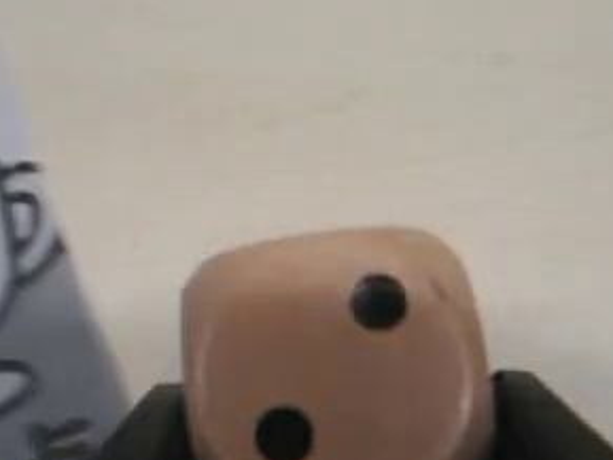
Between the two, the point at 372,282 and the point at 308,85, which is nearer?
the point at 372,282

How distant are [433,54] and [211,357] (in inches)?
3.53

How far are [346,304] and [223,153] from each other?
75 mm

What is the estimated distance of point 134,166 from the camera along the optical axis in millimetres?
174

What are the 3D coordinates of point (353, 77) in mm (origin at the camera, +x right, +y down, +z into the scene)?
(8, -26, 177)

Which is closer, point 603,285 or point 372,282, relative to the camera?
point 372,282

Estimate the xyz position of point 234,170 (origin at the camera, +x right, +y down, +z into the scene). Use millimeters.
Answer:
(-12, -10, 174)

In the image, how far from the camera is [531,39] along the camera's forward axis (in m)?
0.178

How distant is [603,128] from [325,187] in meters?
0.048

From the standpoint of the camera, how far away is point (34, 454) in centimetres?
16.7

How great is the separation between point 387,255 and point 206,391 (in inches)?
0.90

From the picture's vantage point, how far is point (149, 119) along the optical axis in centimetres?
17.6

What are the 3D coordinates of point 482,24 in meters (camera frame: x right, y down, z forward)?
(0.030, -0.035, 0.179)

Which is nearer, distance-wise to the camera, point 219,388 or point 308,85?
point 219,388

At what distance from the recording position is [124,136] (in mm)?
175

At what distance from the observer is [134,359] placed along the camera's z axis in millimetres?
169

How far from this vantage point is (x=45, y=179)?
174 millimetres

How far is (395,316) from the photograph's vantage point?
105 mm

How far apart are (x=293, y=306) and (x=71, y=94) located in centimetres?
8.7

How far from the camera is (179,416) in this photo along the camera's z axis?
0.350 feet
